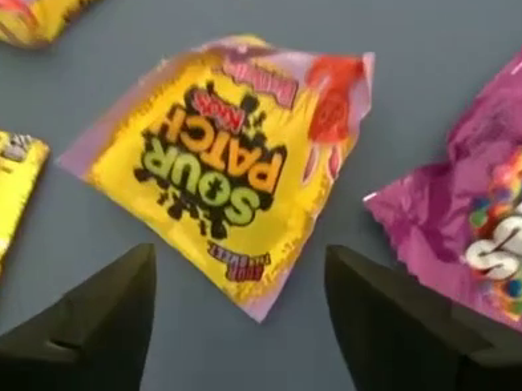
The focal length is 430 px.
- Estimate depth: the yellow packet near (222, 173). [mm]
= 113
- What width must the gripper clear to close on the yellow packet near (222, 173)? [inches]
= 2.3
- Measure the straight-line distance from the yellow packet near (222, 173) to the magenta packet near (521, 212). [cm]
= 7.6
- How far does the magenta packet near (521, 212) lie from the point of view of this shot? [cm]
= 10.7
